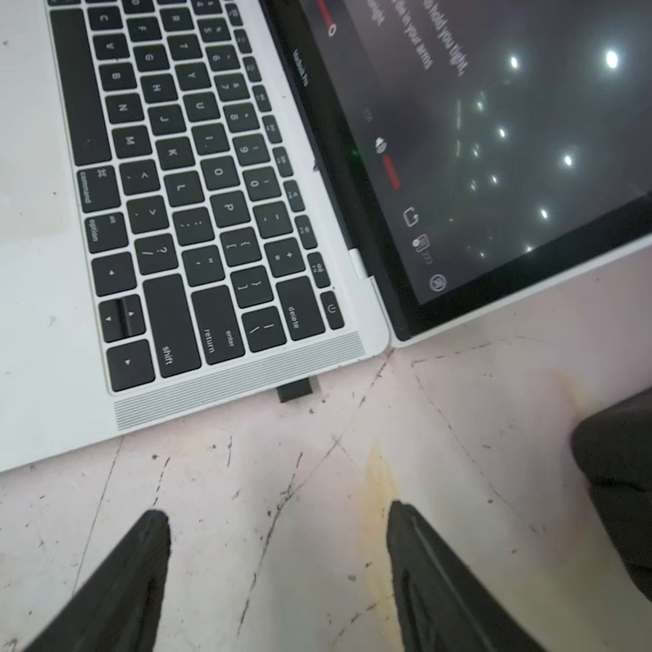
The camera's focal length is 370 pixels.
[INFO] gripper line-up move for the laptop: Left 0.057 m, up 0.056 m
